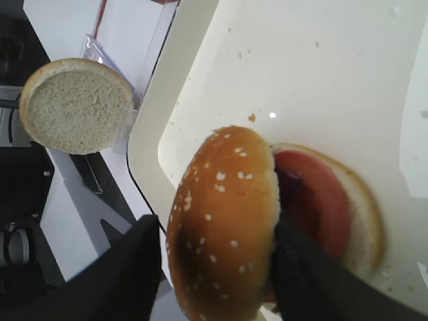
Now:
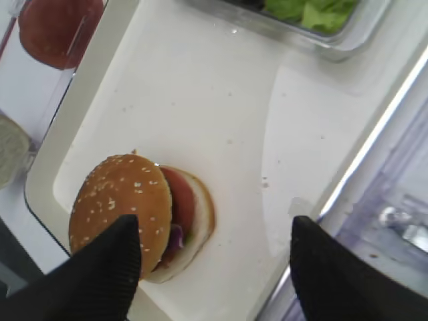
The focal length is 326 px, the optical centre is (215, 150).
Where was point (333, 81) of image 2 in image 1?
out of view
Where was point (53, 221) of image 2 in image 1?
[155, 194]
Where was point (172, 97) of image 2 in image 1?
[319, 32]
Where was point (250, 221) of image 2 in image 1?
out of view
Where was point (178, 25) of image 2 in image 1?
out of view
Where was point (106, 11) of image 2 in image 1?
out of view
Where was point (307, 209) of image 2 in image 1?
out of view
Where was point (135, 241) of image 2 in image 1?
on the gripper
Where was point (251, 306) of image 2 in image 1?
out of view
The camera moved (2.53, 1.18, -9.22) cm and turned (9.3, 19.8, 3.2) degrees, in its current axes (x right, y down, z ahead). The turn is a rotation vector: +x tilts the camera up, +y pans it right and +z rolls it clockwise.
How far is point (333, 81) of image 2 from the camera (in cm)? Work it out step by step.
In image 1: out of view, so can't triangulate
Depth by eye ~ 21.9 cm
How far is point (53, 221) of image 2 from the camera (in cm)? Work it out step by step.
In image 1: (155, 194)
Lens distortion: small
With the camera's turn undone = (155, 194) rotated by (-9.3, -19.8, -3.2) degrees = (24, 268)
Shift in y = 268 - 221 = 47 px
Pixels from centre = 268 - 150 = 118 px
Depth = (focal length * move down - pixels from centre * move ahead) / shift = (326 * 1.18 - 118 * (-9.22)) / 47 = (384.68 - (-1087.96)) / 47 = 1472.64 / 47 = 31.3 cm
